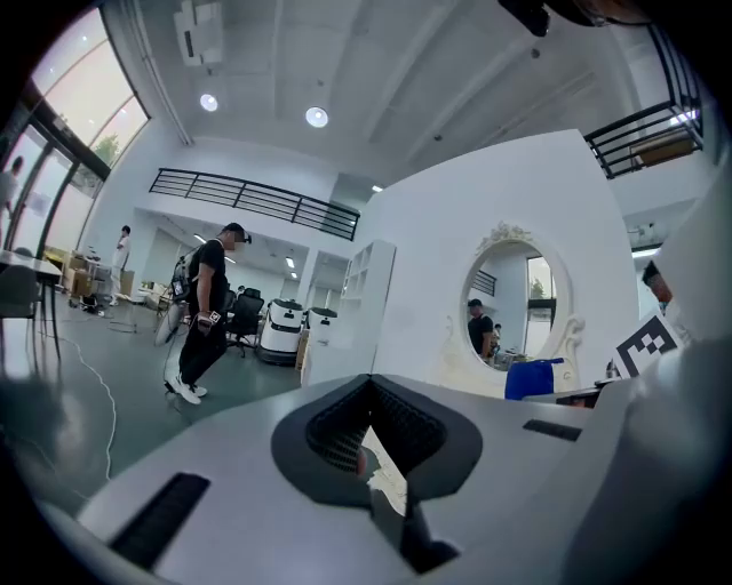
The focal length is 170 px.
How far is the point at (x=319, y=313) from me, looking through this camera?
2.864 m

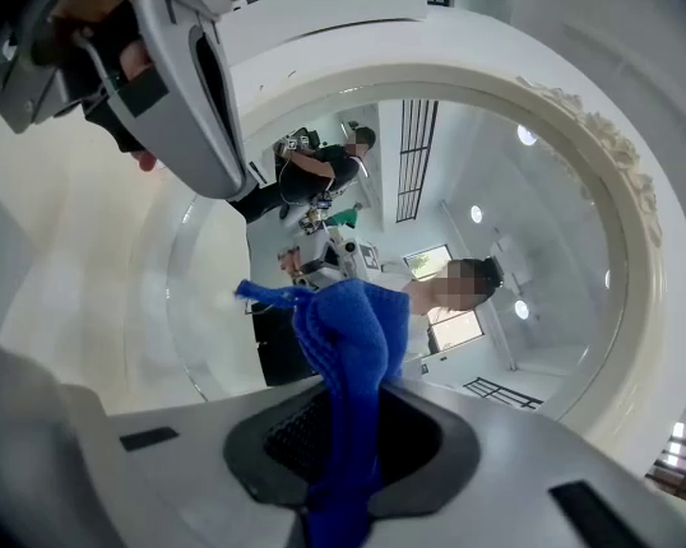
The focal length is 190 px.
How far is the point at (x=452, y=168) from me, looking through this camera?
4.872 m

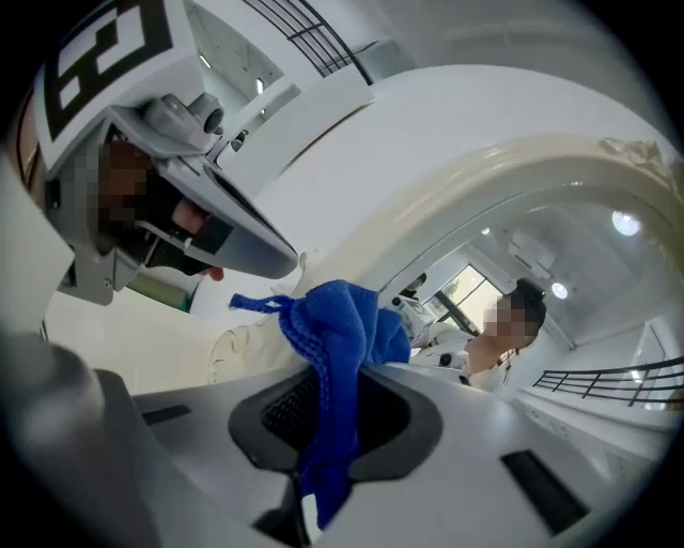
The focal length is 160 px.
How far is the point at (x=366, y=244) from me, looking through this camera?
0.124 m

